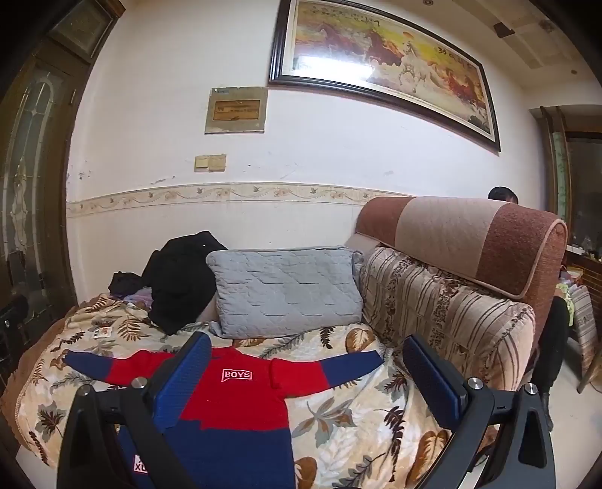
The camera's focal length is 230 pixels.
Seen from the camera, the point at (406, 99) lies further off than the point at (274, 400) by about 23.2 inches.
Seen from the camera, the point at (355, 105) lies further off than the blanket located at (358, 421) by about 25.5 inches.
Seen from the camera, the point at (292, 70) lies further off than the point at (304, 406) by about 17.9 inches.
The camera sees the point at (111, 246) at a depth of 40.4 inches.
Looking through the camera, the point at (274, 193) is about 45.2 inches away.
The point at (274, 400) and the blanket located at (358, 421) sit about 8.4 inches from each other.
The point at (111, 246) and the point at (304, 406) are 53.5 inches apart.
